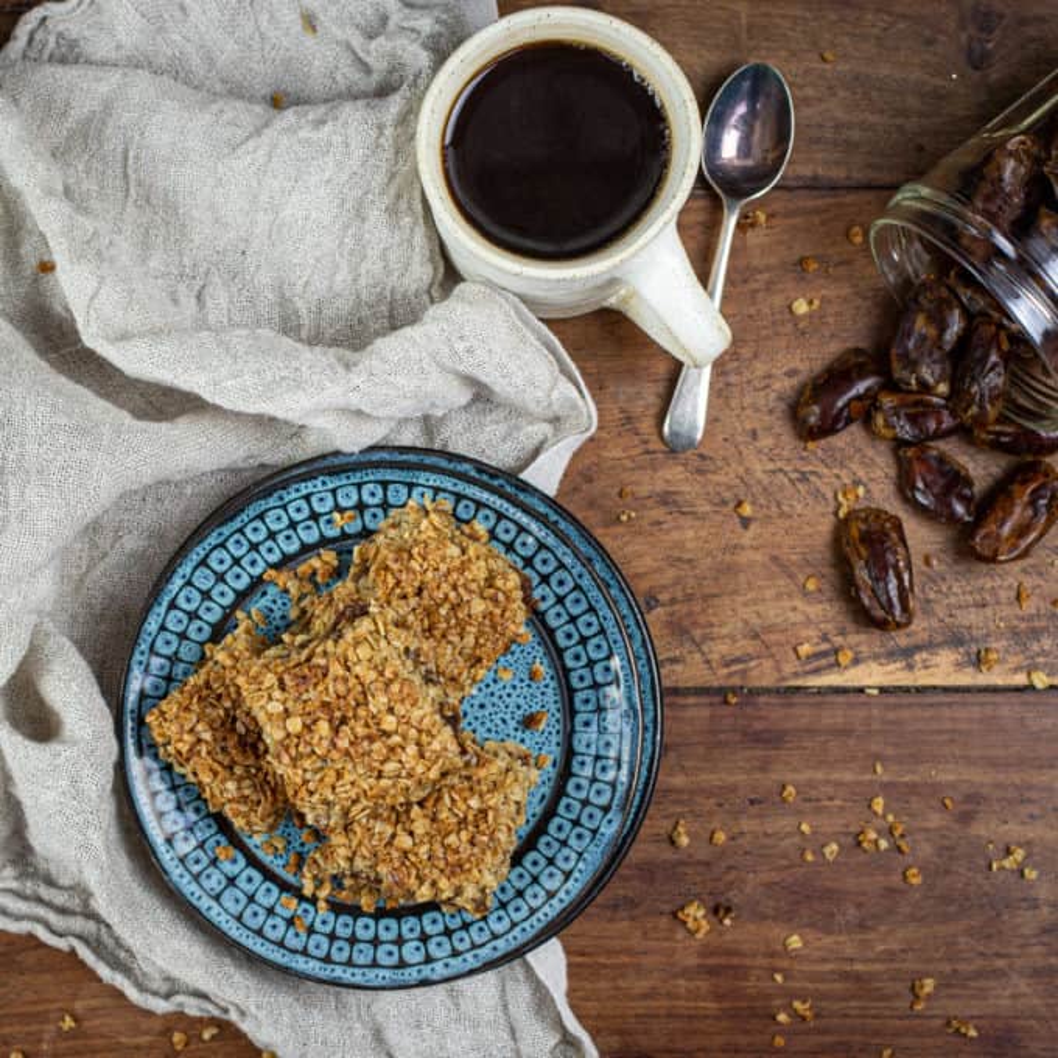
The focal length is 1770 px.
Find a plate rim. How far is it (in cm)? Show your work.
Pixel: (646, 753)
Opposite edges: (203, 520), (599, 893)
Apparent size = √((599 − 203)² + (893 − 520)²) = 544 px
Real size ≈ 18.3 cm
Depth = focal length × real size / apparent size = 1770 × 18.3 / 544 = 59.5 cm
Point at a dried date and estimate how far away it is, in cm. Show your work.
Pixel: (879, 565)
Opposite edges: (864, 507), (896, 627)
Apparent size = √((896 − 864)² + (627 − 507)²) = 124 px
Real size ≈ 4.4 cm
Depth = focal length × real size / apparent size = 1770 × 4.4 / 124 = 62.8 cm
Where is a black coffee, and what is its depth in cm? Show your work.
Pixel: (554, 150)
Opposite edges: (450, 189), (662, 109)
Apparent size = √((662 − 450)² + (189 − 109)²) = 227 px
Real size ≈ 7.5 cm
Depth = focal length × real size / apparent size = 1770 × 7.5 / 227 = 58.5 cm
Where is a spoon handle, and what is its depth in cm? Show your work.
Pixel: (699, 377)
Opposite edges: (677, 448), (733, 206)
Apparent size = √((733 − 677)² + (448 − 206)²) = 248 px
Real size ≈ 8.9 cm
Depth = focal length × real size / apparent size = 1770 × 8.9 / 248 = 63.5 cm
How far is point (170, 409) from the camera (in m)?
0.610
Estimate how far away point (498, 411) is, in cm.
61.7
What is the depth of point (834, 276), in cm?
64.5
